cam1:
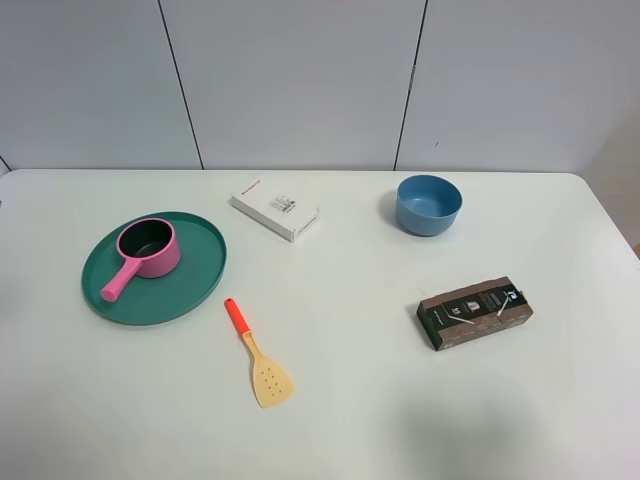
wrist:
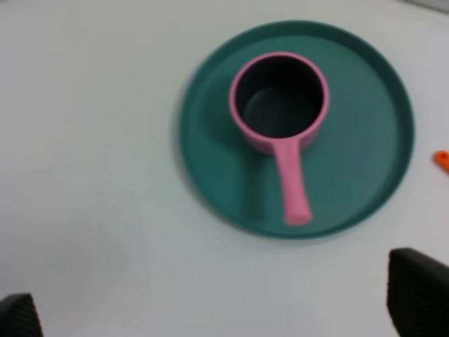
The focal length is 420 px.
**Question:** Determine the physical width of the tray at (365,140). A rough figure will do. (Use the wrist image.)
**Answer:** About 232 millimetres

